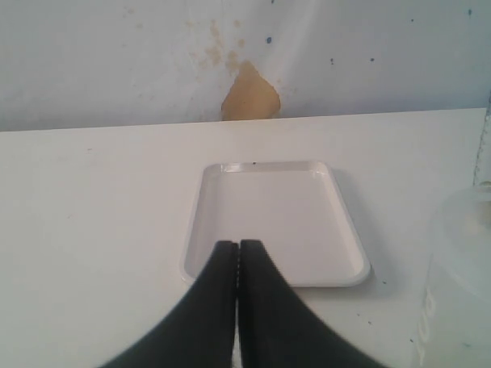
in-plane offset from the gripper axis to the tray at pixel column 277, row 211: 2.1 inches right; 6.0 inches down
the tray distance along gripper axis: 12.4 inches
